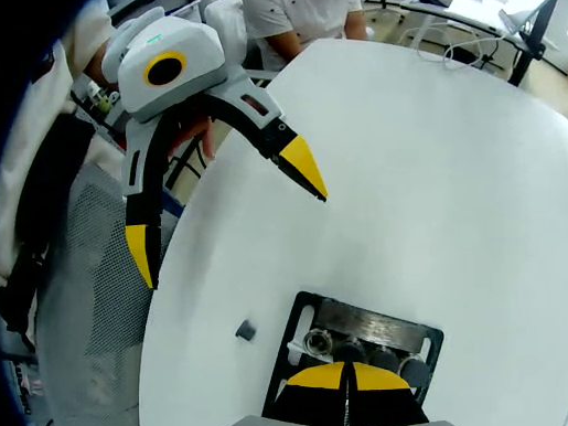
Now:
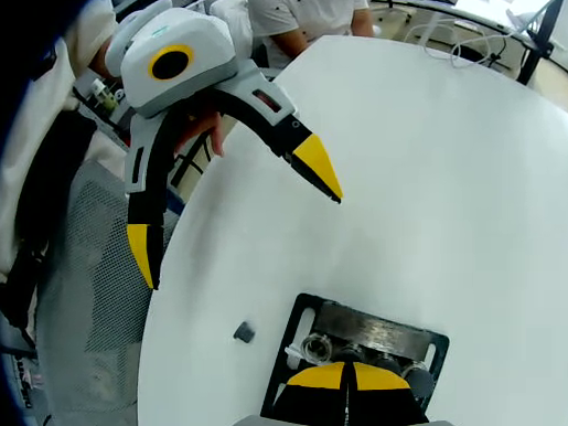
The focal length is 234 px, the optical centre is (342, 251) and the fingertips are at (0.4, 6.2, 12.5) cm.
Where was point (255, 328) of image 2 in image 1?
[256, 325]
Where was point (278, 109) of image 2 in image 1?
[265, 113]
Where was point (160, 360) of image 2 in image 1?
[160, 360]
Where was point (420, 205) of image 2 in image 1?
[410, 205]
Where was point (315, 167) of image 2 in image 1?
[301, 167]
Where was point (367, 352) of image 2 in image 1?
[366, 345]
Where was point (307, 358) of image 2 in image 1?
[308, 352]
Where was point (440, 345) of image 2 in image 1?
[435, 339]
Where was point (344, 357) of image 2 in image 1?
[344, 351]
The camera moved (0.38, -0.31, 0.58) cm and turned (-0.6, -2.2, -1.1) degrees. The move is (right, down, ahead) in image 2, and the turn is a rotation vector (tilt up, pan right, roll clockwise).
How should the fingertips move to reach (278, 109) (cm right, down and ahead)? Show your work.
In image 1: (265, 113)
Lens distortion: too large to triangulate
Depth ≈ 13.3 cm
Right of the camera ≈ -4.4 cm
Down from the camera ≈ -9.6 cm
Offset = (right, down, depth) − fingertips = (-4.4, -9.6, 13.3) − (0.4, 6.2, 12.5) = (-4.8, -15.8, 0.8) cm
Between the fingers? no
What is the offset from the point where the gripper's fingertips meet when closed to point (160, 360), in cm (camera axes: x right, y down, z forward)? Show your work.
In image 1: (160, 360)
Lens distortion: too large to triangulate
Depth ≈ 18.7 cm
Right of the camera ≈ -21.1 cm
Down from the camera ≈ 12.6 cm
Offset = (right, down, depth) − fingertips = (-21.1, 12.6, 18.7) − (0.4, 6.2, 12.5) = (-21.5, 6.4, 6.2) cm
Between the fingers? no
